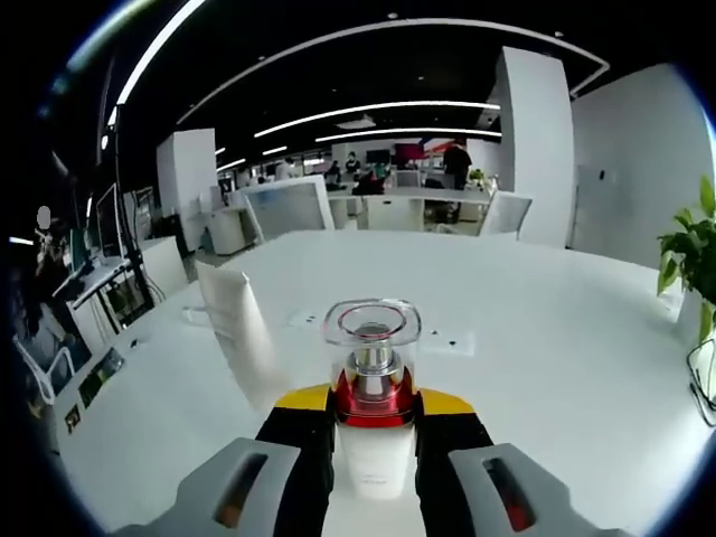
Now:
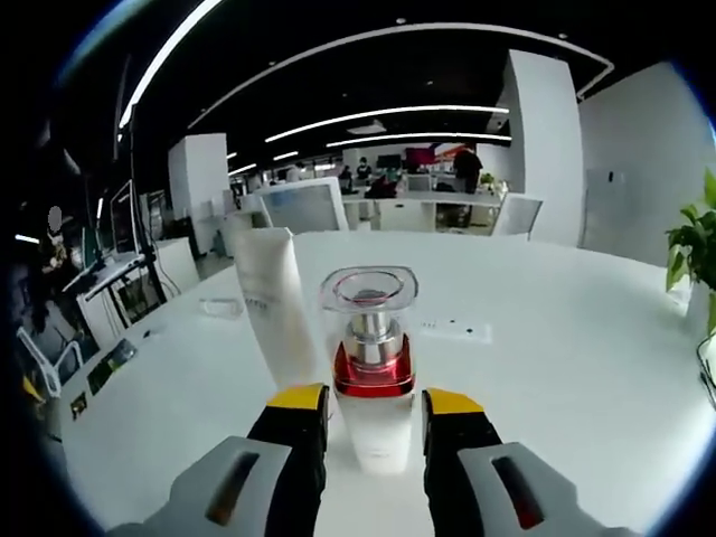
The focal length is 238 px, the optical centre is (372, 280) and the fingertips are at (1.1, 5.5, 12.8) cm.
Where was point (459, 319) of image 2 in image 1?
[445, 328]
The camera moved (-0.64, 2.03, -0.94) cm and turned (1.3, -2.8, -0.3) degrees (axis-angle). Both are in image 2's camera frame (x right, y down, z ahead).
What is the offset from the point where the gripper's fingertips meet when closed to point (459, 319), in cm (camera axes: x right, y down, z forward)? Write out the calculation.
Same point in image 1: (445, 328)
Lens distortion: small
Corrected for the turn = (445, 328) rotated by (-1.3, 2.8, 0.3) degrees = (458, 335)
Parallax in y = 335 - 319 = 16 px
Pixels from centre = 335 - 280 = 55 px
Depth = (focal length * move down - pixels from centre * move ahead) / parallax = (238 * 2.03 - 55 * (-0.94)) / 16 = (483.14 - (-51.7)) / 16 = 534.84 / 16 = 33.4 cm
Right of the camera ~ 12.9 cm
Down from the camera ~ 5.8 cm
Offset = (right, down, depth) - fingertips = (12.9, 5.8, 33.4) - (1.1, 5.5, 12.8) = (11.8, 0.3, 20.6) cm
Between the fingers? no
